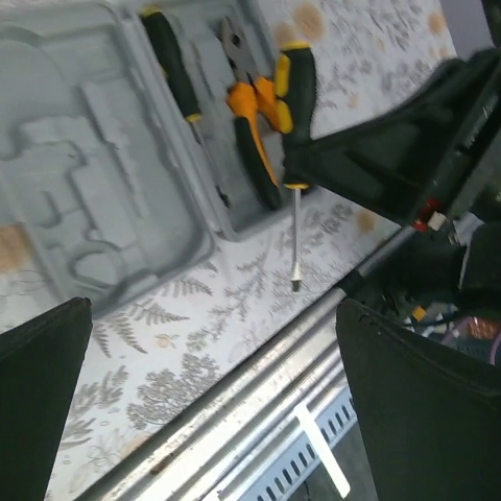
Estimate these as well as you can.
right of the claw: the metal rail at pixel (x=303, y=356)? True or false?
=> True
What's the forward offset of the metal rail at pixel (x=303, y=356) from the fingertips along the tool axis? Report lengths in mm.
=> 93
